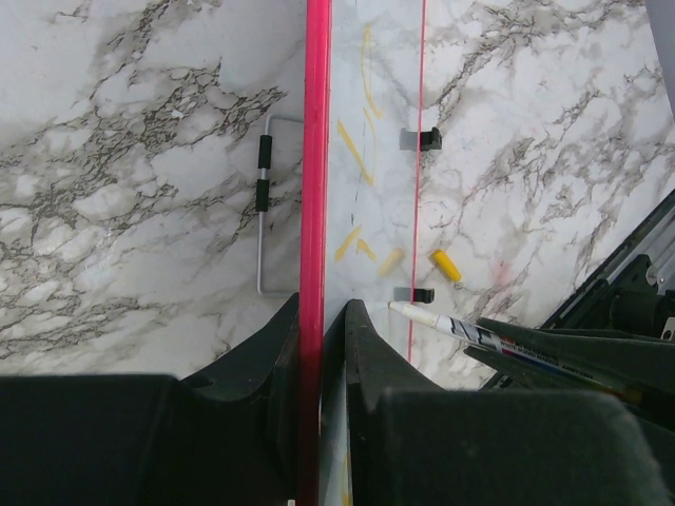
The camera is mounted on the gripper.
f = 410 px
Please verify whether the lens is less than 100 mm from point column 227, row 135. no
What is the distance between the camera and point column 627, row 159, in mm? Use a full sentence. The photo places point column 627, row 159 at a depth of 574 mm.
Report the depth value at point column 239, row 89. Report lengths in mm. Use a full sentence. In this image, the depth of point column 239, row 89 is roughly 330 mm.
What is the true 3D distance from point column 627, row 159 to point column 239, row 89, in mm? Use a full sentence. The straight-line distance between point column 627, row 159 and point column 239, row 89 is 542 mm.
Determine whether point column 439, row 19 is positioned farther from the camera than point column 277, row 105. yes
How much distance separates the camera from point column 649, row 442, in mm? Use a full sentence. The range from the camera to point column 649, row 442 is 147 mm.
is point column 252, row 255 closer than 700 mm to the camera yes
dist point column 252, row 255 to point column 649, row 442, in mm? Use a full sentence. The 3D distance between point column 252, row 255 and point column 649, row 442 comes to 278 mm.
